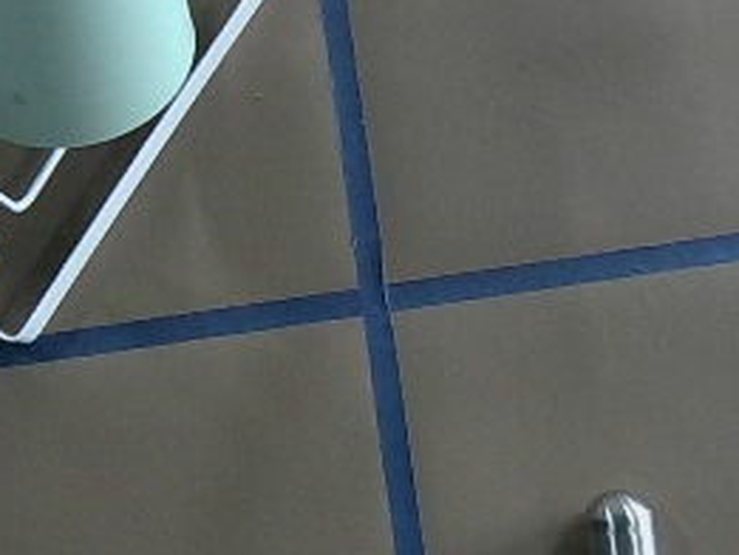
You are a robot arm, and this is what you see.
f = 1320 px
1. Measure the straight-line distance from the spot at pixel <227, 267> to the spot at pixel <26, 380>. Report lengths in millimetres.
About 80 mm
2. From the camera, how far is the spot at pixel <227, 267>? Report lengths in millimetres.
About 464 mm
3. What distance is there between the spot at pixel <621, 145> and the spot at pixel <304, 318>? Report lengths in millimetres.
About 126 mm
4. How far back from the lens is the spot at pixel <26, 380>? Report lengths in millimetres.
About 465 mm
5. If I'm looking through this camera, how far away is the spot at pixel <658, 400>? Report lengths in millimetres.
About 446 mm
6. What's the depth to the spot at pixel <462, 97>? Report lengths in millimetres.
About 465 mm
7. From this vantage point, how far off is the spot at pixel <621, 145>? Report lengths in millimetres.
About 458 mm
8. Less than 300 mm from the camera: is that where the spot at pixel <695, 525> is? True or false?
False
